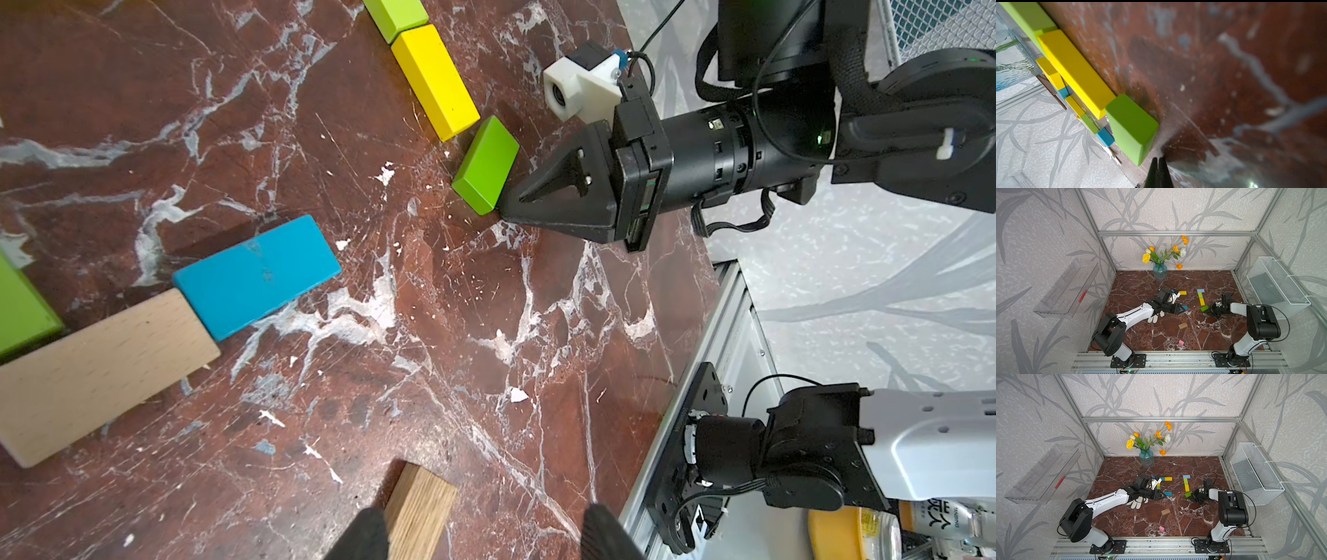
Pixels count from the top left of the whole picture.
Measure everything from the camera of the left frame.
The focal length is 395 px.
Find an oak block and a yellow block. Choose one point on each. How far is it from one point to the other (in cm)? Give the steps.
Oak block: pixel (417, 538), depth ≈ 20.0 cm
Yellow block: pixel (435, 80), depth ≈ 24.7 cm
Difference in the image plane ≈ 24.2 cm
Depth difference = 24.7 − 20.0 = 4.7 cm
Straight-line distance = √(difference in the image plane² + depth difference²) = √(24.2² + 4.7²) = 24.7 cm
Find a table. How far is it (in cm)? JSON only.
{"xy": [532, 329], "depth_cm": 29.7}
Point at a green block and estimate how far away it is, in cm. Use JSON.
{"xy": [485, 165], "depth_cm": 26.6}
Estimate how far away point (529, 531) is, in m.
0.268
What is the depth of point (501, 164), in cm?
27.8
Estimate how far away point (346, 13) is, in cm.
23.0
